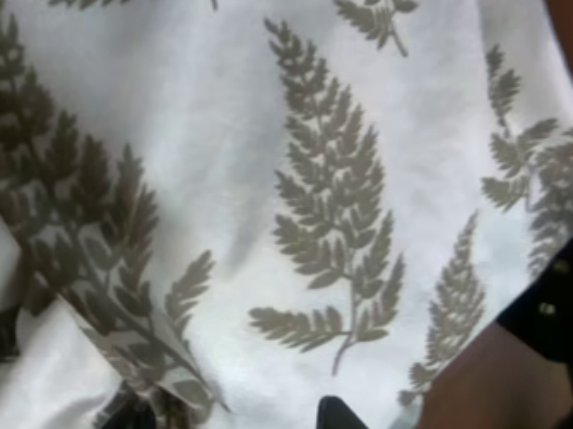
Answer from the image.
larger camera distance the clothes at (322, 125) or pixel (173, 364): clothes at (322, 125)
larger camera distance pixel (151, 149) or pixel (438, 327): pixel (438, 327)
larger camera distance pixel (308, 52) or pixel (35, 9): pixel (308, 52)
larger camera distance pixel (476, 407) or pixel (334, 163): pixel (476, 407)
